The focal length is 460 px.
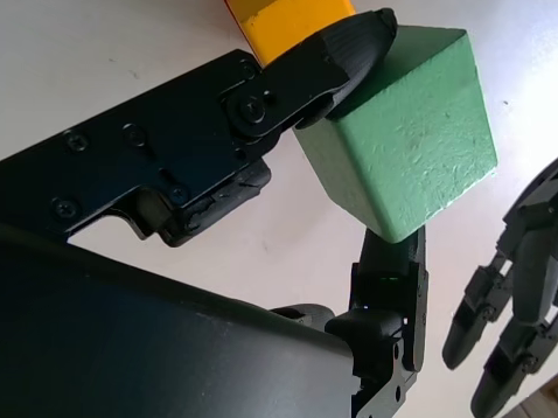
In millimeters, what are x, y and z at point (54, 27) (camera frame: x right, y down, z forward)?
(-126, -102, 272)

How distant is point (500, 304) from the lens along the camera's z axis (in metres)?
0.34

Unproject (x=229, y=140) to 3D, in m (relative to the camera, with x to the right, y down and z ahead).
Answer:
(-0.009, -0.013, 0.089)

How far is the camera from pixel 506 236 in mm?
328

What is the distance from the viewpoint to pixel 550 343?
0.948ft

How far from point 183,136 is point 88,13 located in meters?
0.23

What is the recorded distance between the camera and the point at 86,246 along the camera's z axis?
0.36 m

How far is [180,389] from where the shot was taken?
0.207 ft

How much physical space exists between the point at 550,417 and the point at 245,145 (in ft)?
6.65

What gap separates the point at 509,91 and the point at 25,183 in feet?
1.23

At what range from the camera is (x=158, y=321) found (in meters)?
0.06

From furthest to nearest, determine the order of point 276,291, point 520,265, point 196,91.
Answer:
point 276,291, point 520,265, point 196,91

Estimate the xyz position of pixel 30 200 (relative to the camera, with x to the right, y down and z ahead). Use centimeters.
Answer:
(-3.8, -0.1, 7.2)

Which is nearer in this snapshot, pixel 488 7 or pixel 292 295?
pixel 488 7

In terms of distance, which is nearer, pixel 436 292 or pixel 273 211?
pixel 273 211

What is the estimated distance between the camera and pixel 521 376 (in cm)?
30.3

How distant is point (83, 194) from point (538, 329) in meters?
0.31

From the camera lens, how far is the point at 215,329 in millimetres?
68

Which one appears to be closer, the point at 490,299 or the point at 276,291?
the point at 490,299

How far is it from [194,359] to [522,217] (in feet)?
0.86

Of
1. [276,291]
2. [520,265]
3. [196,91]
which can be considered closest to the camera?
[196,91]

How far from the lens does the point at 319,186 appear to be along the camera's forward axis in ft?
1.24

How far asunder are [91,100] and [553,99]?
1.172 feet
